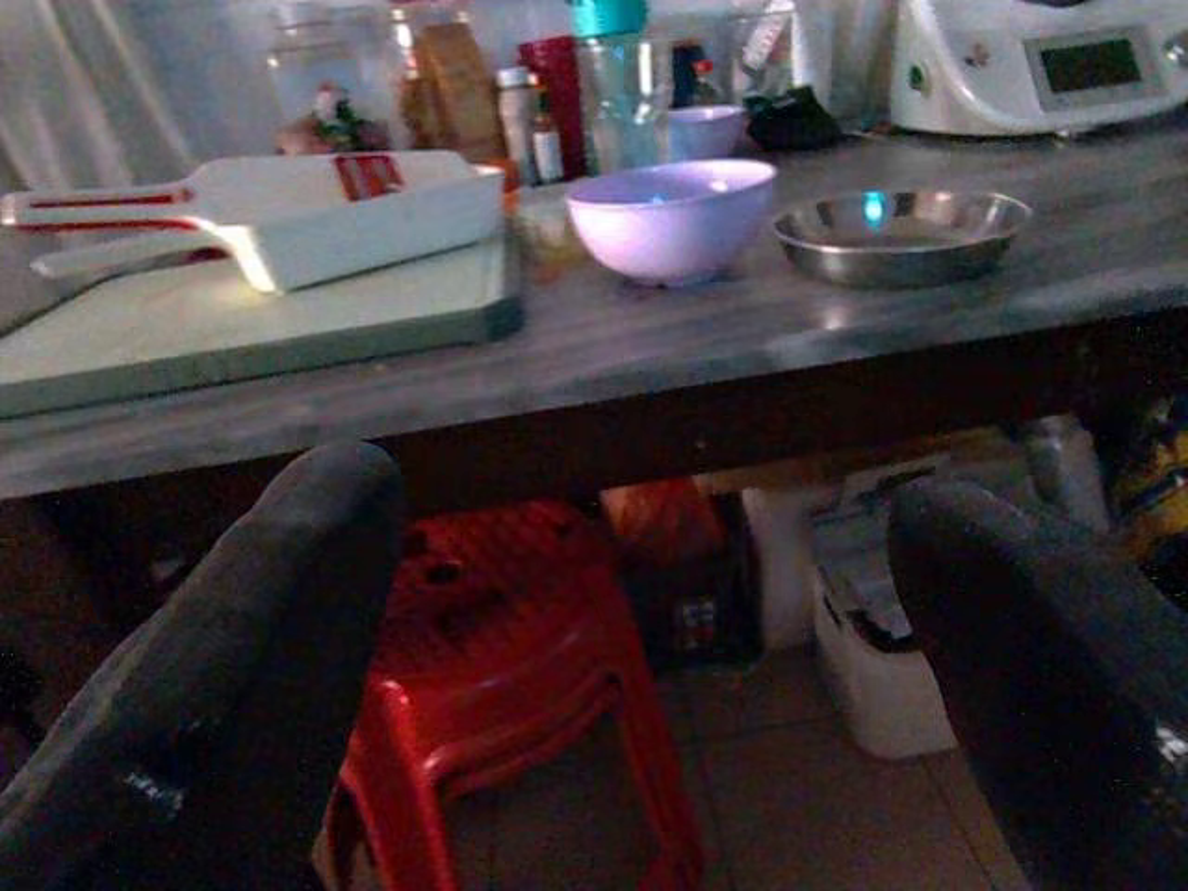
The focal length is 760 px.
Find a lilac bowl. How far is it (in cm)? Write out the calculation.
Position in the image: (671, 223)
Opposite edges: (582, 238), (767, 211)
Size in the image = √((767 - 582)² + (238 - 211)²) = 187 px
Physical size ≈ 11.9 cm
Distance = focal length · physical size / size in the image = 760 · 11.9 / 187 = 48.4 cm
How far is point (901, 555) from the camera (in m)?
0.102
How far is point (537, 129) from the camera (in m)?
0.872
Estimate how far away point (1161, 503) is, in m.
0.936
